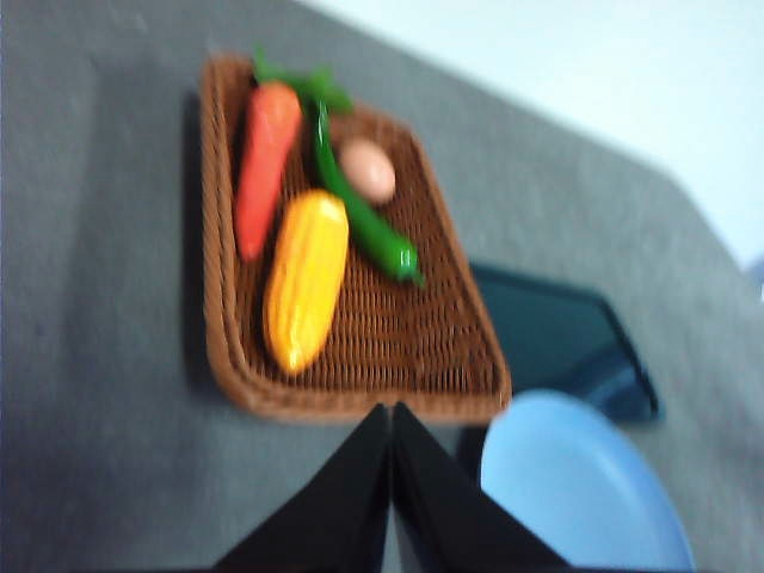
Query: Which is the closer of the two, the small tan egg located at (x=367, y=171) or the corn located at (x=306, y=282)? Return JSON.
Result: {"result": "corn"}
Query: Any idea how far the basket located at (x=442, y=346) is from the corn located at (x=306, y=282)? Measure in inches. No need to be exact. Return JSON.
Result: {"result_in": 5}
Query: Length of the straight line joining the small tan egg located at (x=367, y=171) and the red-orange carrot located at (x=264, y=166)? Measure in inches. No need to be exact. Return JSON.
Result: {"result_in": 4}
